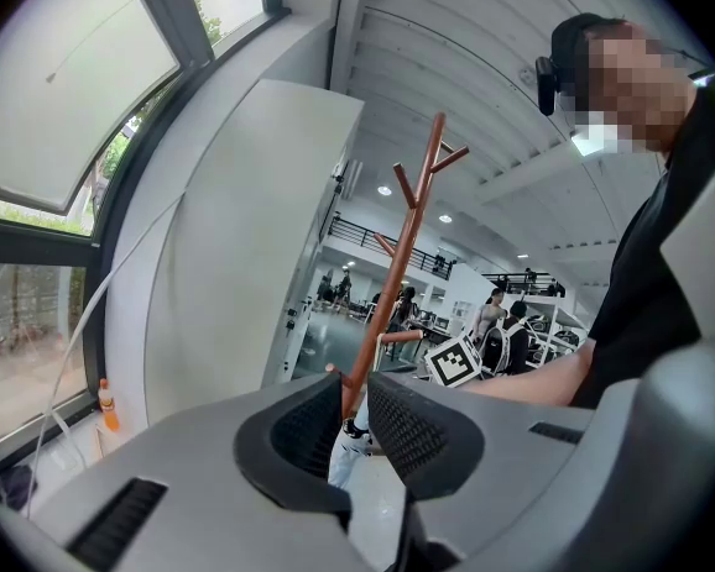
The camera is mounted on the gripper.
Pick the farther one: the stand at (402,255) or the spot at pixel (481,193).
spot at pixel (481,193)
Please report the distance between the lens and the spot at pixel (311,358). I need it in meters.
2.318
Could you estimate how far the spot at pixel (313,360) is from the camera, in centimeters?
231.9
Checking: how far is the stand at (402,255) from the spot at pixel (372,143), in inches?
86.9
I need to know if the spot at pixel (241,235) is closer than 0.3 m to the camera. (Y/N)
N
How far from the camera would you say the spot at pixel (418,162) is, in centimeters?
198.8
